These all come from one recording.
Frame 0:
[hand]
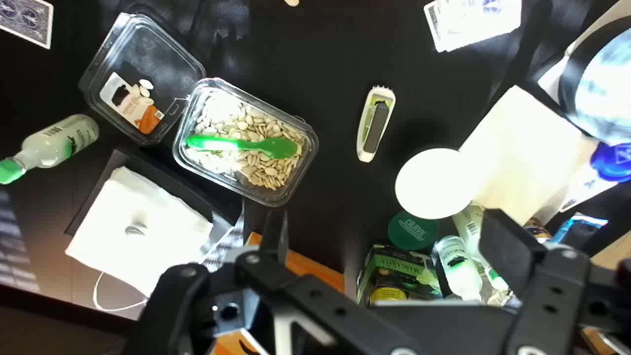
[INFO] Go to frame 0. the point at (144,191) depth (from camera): 0.545 meters
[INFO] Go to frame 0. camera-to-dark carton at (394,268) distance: 0.607 meters
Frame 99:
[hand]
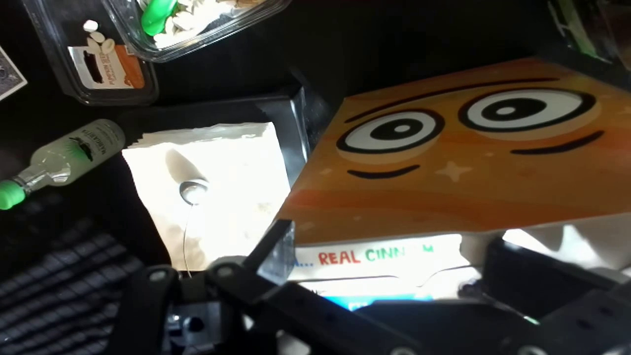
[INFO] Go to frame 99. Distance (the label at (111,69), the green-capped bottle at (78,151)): 0.105 meters
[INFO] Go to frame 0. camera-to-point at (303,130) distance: 0.492 meters
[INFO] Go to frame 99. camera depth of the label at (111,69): 0.437 meters
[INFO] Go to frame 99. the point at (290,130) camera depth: 0.391 meters
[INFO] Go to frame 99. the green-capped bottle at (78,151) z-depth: 0.417 meters
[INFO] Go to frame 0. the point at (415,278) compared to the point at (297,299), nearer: the point at (297,299)
